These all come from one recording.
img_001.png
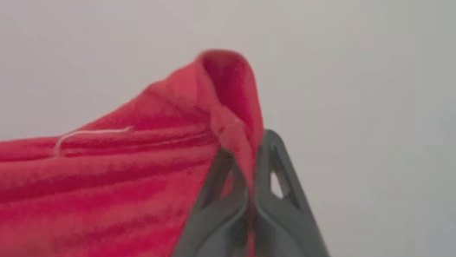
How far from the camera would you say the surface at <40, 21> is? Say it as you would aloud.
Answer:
three hundred ninety-four millimetres
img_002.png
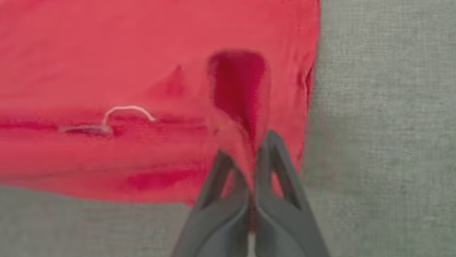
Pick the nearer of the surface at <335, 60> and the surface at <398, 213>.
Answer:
the surface at <398, 213>
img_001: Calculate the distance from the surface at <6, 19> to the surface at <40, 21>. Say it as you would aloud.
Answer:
thirty millimetres
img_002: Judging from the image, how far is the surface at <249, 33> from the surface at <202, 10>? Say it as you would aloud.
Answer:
fifty-three millimetres
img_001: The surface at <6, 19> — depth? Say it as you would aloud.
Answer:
three hundred ninety-one millimetres
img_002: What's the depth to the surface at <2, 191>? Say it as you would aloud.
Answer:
two hundred seventy-one millimetres
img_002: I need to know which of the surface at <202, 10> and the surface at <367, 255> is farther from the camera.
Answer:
the surface at <202, 10>
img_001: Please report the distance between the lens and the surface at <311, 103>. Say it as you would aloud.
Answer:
three hundred eighty-seven millimetres
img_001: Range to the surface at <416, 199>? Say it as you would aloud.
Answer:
four hundred fifteen millimetres
